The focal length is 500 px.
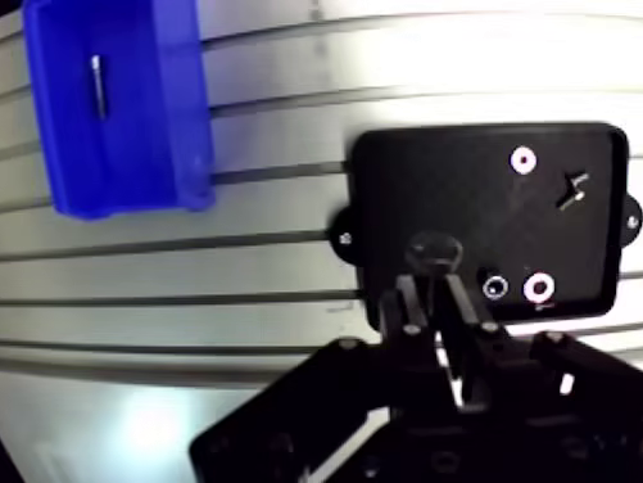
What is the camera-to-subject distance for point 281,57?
325 millimetres

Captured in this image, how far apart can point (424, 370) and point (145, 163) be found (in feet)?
1.021

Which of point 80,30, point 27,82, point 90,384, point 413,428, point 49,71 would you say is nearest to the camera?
point 413,428

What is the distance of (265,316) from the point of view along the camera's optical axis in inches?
15.65

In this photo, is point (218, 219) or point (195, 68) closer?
point (195, 68)

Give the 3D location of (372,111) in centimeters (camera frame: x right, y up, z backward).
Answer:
(3.5, 9.0, -33.0)

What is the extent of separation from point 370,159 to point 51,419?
1.466 feet

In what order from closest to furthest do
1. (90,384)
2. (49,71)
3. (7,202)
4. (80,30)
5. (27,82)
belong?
(49,71), (80,30), (27,82), (7,202), (90,384)

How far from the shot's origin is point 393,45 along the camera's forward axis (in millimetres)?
312

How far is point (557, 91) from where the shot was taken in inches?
12.13

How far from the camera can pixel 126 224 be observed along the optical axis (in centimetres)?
38.4

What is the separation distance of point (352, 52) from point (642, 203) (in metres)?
0.250

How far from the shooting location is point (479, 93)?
0.318 meters

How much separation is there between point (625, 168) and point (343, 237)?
0.704 feet

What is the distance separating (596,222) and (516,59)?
136 millimetres

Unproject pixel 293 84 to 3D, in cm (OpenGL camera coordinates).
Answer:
(-2.0, 10.9, -33.1)

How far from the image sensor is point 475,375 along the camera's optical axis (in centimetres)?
12.8

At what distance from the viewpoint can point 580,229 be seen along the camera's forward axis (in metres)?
0.334

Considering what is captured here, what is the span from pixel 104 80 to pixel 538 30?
0.321m

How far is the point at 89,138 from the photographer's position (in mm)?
343

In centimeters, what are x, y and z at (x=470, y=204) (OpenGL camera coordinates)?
(10.6, 2.6, -34.1)

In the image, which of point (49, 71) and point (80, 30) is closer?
point (49, 71)

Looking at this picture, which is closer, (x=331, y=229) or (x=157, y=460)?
(x=331, y=229)
